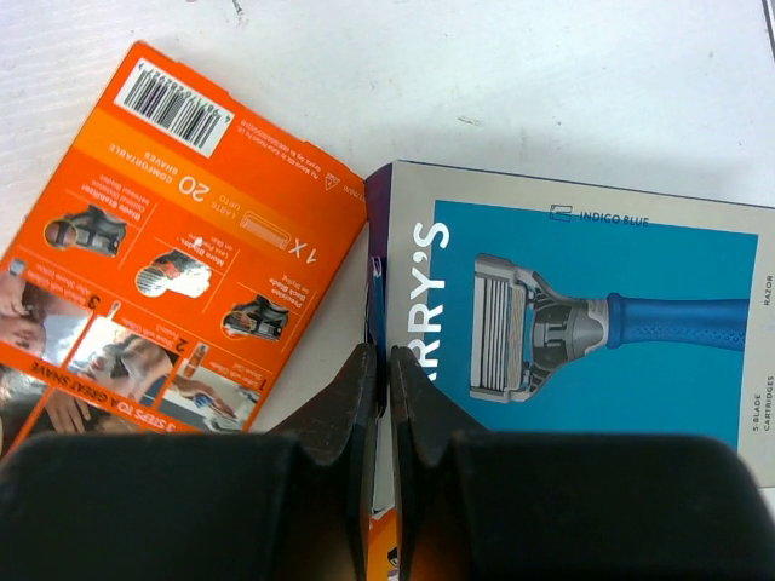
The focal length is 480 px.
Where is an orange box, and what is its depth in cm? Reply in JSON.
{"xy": [167, 269], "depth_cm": 16.5}
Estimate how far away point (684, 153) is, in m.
0.24
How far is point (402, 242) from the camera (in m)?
0.15
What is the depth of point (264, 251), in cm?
17.3
